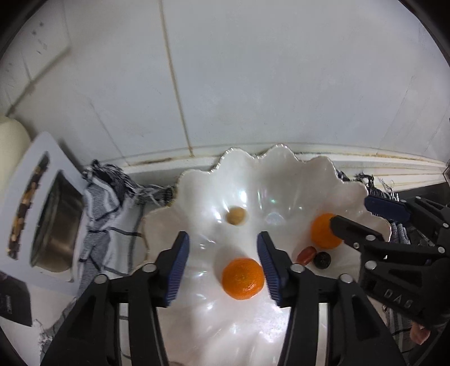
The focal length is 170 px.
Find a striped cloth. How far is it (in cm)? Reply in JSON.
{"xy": [104, 197], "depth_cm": 20.2}
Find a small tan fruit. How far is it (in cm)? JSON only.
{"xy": [236, 216], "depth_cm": 21.0}
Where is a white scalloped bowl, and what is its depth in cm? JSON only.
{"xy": [247, 180], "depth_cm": 21.0}
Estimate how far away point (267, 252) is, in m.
0.093
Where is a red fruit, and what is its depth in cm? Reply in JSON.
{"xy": [306, 254], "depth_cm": 17.4}
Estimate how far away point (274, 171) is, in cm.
21.2
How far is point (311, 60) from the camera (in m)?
0.122
